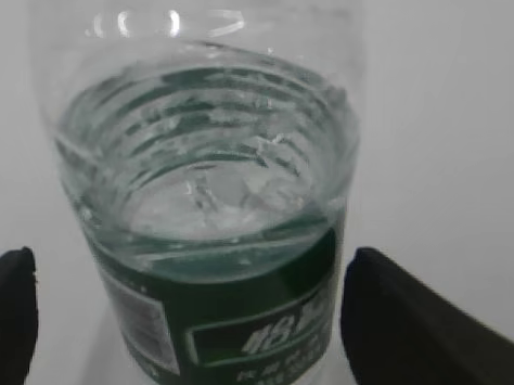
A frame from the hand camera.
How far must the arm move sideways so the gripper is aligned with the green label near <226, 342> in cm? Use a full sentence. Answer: The arm's lateral step to align the jaws with the green label near <226, 342> is 0.7 cm to the right.
